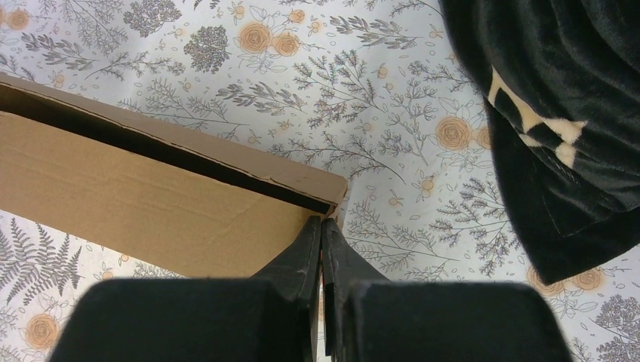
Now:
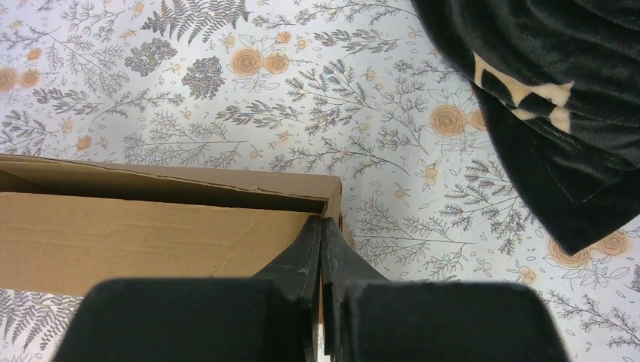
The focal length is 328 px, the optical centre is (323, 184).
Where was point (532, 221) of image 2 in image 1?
[516, 246]
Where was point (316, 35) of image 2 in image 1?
[332, 19]
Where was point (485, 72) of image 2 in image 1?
[500, 91]
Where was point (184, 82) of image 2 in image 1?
[186, 50]
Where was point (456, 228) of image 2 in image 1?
[443, 244]
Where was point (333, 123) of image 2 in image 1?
[337, 118]
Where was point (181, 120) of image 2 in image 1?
[180, 92]
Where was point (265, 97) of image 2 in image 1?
[270, 80]
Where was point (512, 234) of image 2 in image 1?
[495, 257]
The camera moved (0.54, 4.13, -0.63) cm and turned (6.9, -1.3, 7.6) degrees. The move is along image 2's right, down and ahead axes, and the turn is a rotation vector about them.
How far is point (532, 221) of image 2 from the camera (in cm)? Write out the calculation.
Same point in image 1: (516, 246)
Lens distortion: small
With the camera's turn undone = (516, 246) rotated by (-6.9, 1.3, -7.6) degrees = (541, 261)
Shift in y = 261 - 221 = 40 px
Pixels from centre = 261 - 184 = 77 px
Depth = (focal length * move down - pixels from centre * move ahead) / shift = (328 * 4.13 - 77 * (-0.63)) / 40 = (1354.64 - (-48.51)) / 40 = 1403.15 / 40 = 35.1 cm
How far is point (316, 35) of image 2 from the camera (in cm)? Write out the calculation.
Same point in image 1: (332, 19)
Lens distortion: small
With the camera's turn undone = (332, 19) rotated by (-6.9, 1.3, -7.6) degrees = (321, 66)
Shift in y = 66 - 35 = 31 px
Pixels from centre = 66 - 184 = -118 px
Depth = (focal length * move down - pixels from centre * move ahead) / shift = (328 * 4.13 - (-118) * (-0.63)) / 31 = (1354.64 - 74.34) / 31 = 1280.3 / 31 = 41.3 cm
